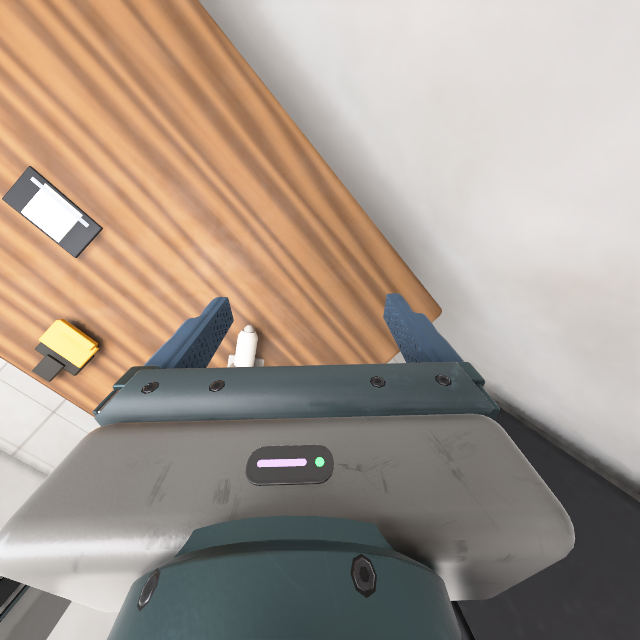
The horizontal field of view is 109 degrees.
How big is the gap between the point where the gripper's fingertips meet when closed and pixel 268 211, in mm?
264

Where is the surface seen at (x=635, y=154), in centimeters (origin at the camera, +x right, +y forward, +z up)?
(24.5, 17.5, 12.9)

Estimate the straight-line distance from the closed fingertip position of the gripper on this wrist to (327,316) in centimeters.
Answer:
24.5

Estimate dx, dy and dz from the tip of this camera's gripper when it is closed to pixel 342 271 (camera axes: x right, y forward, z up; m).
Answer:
(0.048, 0.228, 0.075)

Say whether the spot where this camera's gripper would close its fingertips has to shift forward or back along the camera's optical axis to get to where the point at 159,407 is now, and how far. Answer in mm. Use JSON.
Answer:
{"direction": "back", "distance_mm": 100}

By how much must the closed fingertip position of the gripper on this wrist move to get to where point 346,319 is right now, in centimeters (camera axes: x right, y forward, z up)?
(5.7, 24.9, -0.8)

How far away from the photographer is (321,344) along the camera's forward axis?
418 mm

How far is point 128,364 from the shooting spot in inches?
15.27

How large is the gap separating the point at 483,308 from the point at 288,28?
2.078 ft

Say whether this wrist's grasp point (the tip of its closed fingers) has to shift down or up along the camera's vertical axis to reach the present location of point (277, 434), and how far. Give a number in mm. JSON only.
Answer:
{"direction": "down", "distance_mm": 38}

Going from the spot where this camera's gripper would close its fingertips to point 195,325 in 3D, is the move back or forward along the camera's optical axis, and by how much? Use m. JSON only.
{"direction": "back", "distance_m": 0.040}

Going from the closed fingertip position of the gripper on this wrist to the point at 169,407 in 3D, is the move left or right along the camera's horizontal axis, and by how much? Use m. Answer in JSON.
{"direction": "left", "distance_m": 0.034}

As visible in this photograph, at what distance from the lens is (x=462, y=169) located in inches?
11.83

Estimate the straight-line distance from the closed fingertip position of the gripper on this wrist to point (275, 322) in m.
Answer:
0.246

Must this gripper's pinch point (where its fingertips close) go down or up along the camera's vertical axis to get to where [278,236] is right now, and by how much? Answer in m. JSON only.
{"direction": "up", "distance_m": 0.127}

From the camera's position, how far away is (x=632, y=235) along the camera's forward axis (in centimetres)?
21.3

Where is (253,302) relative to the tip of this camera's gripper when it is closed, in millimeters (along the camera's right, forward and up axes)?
(-106, 224, 21)

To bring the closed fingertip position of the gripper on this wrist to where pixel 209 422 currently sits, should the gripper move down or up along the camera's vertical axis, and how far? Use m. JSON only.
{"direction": "down", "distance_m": 0.037}

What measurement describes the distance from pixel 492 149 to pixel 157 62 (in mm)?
442

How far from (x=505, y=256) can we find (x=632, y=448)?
534 mm
